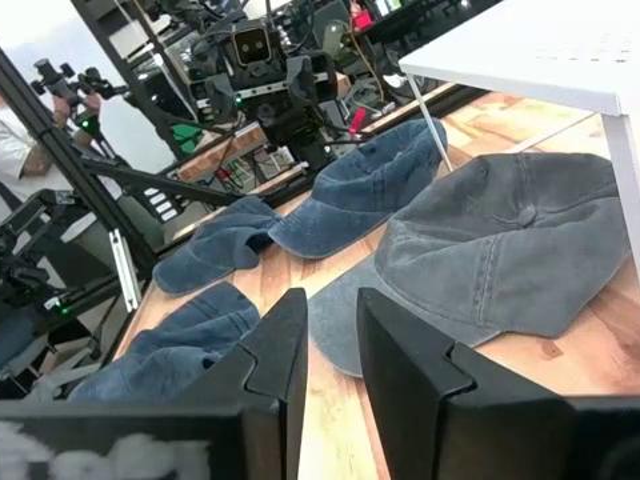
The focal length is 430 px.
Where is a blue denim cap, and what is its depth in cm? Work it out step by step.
Position in the image: (376, 178)
Edges: (279, 244), (433, 142)
Apparent size = √((433 - 279)² + (244 - 142)²) = 185 px
Real size ≈ 22.1 cm
Distance from the camera = focal length · real size / apparent size = 430 · 22.1 / 185 = 51.4 cm
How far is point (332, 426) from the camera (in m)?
0.307
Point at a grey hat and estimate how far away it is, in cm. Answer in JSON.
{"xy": [504, 247], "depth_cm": 28.5}
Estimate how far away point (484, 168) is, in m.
0.386
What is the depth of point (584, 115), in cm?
48.2
